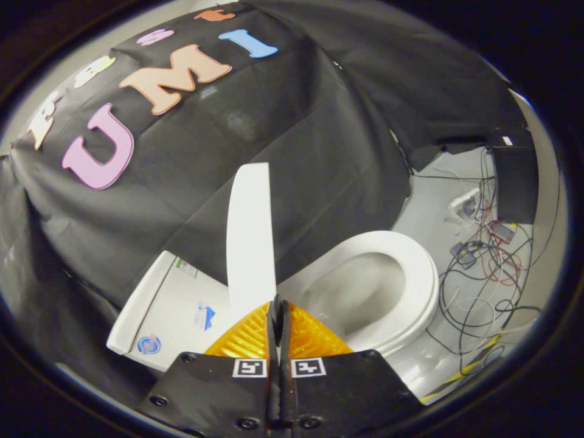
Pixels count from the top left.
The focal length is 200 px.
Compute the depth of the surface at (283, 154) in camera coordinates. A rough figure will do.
Approx. 718 mm
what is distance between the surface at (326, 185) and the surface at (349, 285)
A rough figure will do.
Approx. 482 mm
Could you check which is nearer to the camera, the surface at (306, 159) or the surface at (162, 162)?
The surface at (162, 162)
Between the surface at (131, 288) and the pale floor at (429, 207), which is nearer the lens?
The surface at (131, 288)
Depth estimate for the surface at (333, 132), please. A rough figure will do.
Approx. 801 mm
